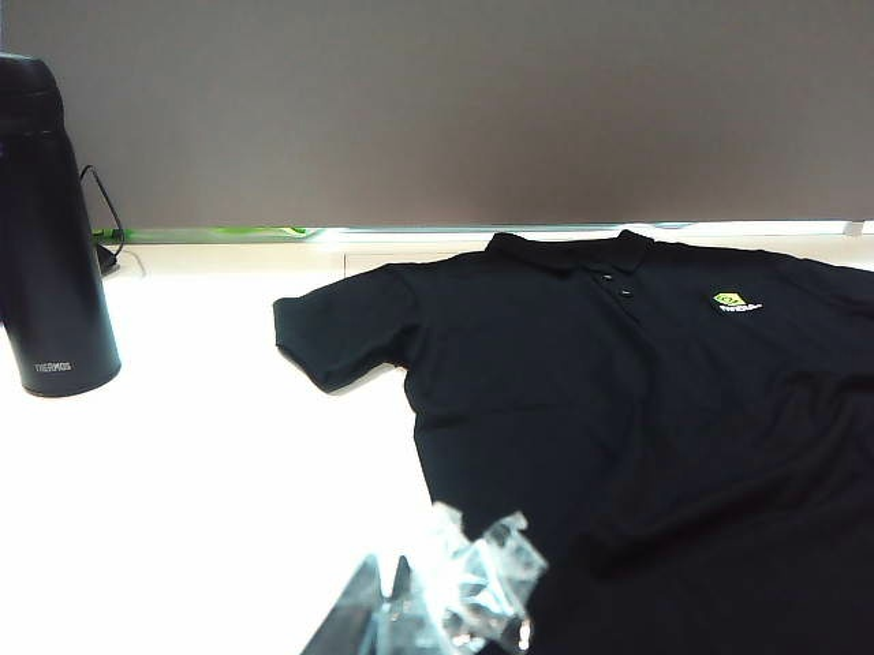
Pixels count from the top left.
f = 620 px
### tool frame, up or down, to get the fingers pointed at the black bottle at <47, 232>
down

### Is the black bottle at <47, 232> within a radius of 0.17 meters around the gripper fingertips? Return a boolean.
false

